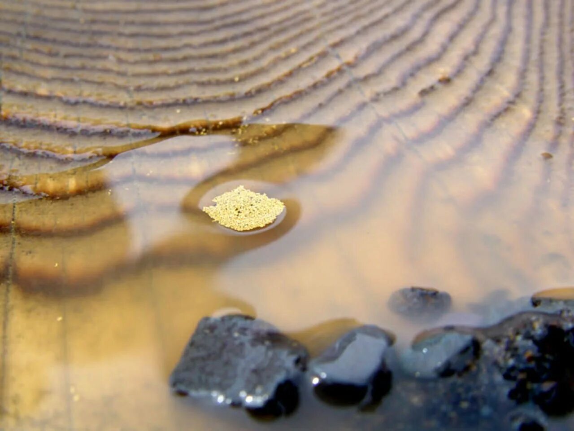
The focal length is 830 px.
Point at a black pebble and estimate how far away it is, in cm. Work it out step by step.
Location: (241, 365)
Edge pixels: (182, 355), (300, 375)
Apparent size = √((300 − 182)² + (375 − 355)²) = 120 px
True size ≈ 1.0 cm
Depth = focal length × true size / apparent size = 830 × 1.0 / 120 = 6.9 cm
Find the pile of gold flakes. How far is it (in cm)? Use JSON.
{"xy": [244, 209], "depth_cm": 8.6}
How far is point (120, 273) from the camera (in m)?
0.080
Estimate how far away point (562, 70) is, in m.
0.103
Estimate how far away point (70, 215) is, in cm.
8.6
